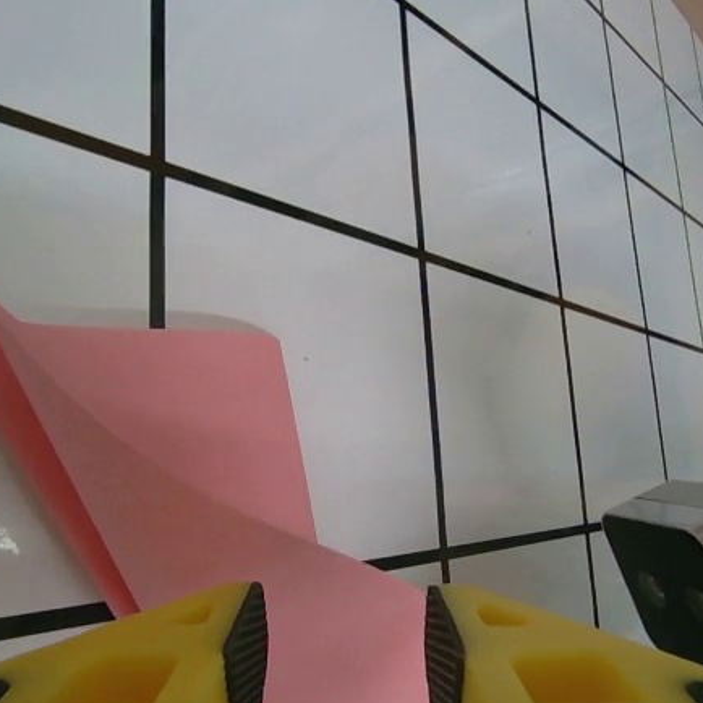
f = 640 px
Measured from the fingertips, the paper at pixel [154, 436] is 66 millimetres away.
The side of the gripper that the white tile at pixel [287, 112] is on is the left.
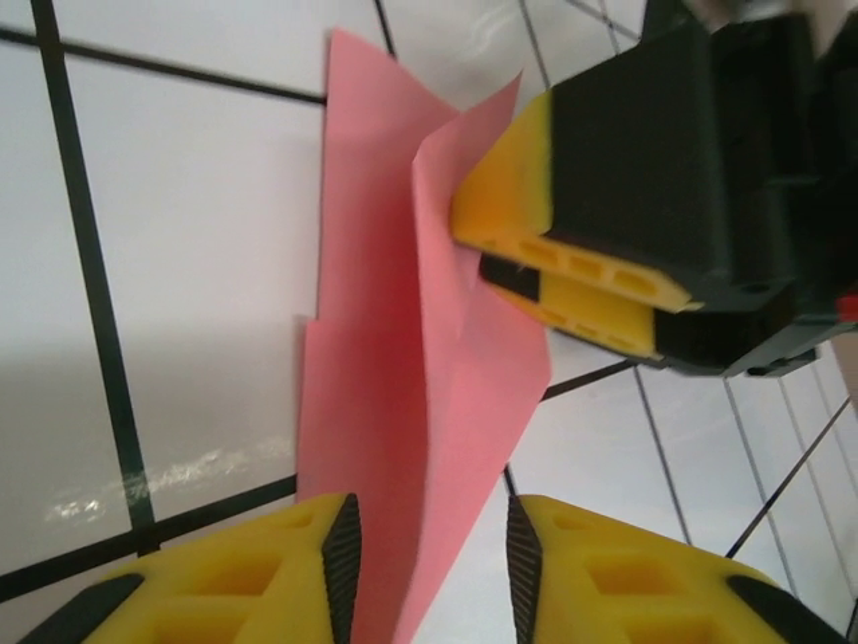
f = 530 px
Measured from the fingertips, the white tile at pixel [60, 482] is 65 millimetres away.
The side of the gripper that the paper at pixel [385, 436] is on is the left.
